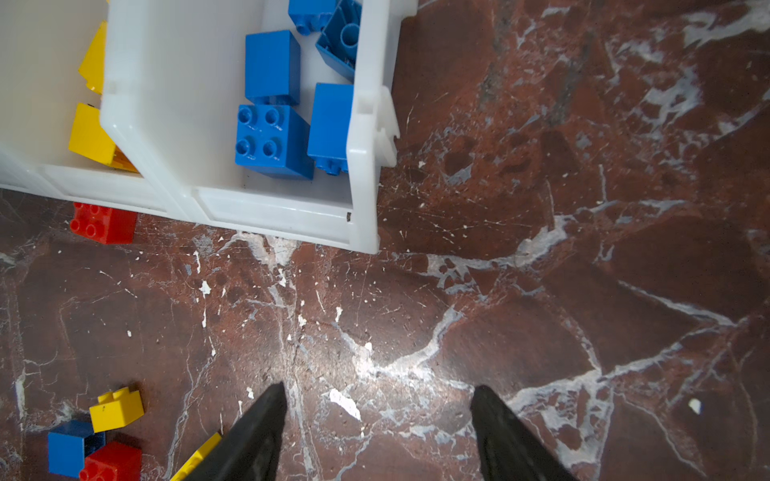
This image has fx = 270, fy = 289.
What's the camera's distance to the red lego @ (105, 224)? Looks like 20.4 centimeters.
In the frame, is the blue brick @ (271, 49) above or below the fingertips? The blue brick @ (271, 49) appears above the fingertips in the frame.
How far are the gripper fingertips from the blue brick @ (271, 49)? 19.5 centimeters, roughly.
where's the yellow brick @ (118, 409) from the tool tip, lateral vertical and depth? Travel 19.6 centimeters to the left, 11.5 centimeters down and 7.2 centimeters forward.
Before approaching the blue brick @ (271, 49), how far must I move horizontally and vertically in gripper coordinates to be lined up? The in-plane displacement from the gripper axis to the blue brick @ (271, 49) amounts to 6.4 centimeters to the left and 11.3 centimeters up.
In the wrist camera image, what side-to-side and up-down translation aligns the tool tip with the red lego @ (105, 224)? Move the gripper 20.1 centimeters to the left and 0.7 centimeters up.
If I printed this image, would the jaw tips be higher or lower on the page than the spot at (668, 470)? The jaw tips are higher in the image.
